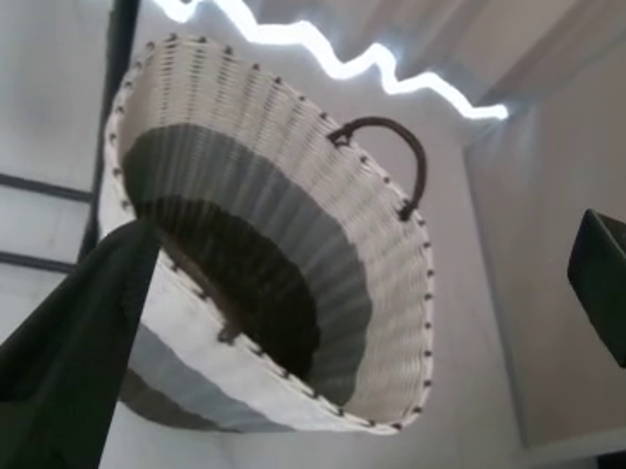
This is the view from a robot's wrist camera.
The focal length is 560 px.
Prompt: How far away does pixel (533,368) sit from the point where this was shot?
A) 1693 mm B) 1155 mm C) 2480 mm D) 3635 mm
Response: B)

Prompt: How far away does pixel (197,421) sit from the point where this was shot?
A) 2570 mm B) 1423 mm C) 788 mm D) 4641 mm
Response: C)

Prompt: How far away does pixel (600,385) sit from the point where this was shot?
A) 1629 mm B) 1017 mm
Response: B)

